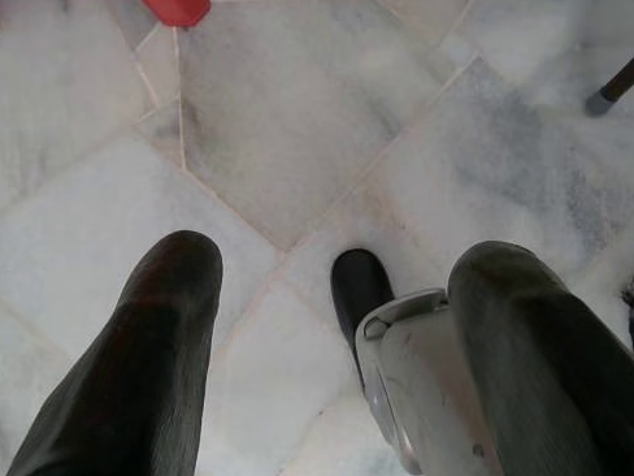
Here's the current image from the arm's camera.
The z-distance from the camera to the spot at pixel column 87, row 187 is 67.8 centimetres.
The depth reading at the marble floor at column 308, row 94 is 66.4 centimetres.
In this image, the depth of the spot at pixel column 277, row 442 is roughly 66.0 centimetres.
